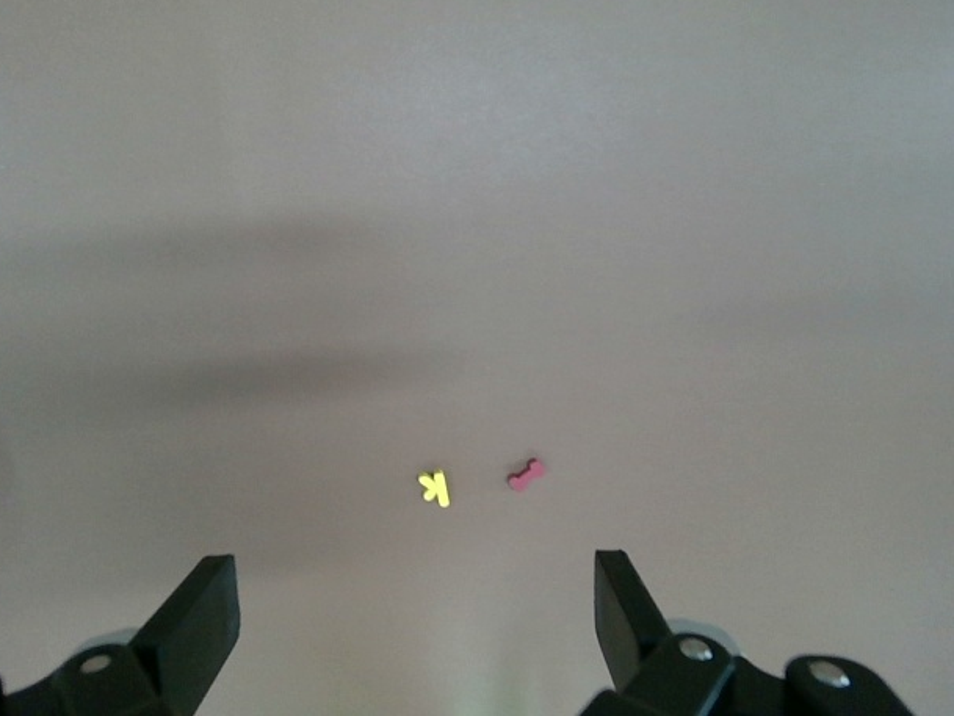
**Question:** Is the gripper's aim off the red letter by no more than 50 mm? Answer yes or no.
**Answer:** no

**Question:** What's the approach-axis offset to the red letter from the fingertips (mm)? Roughly is fine.
**Answer:** 362 mm

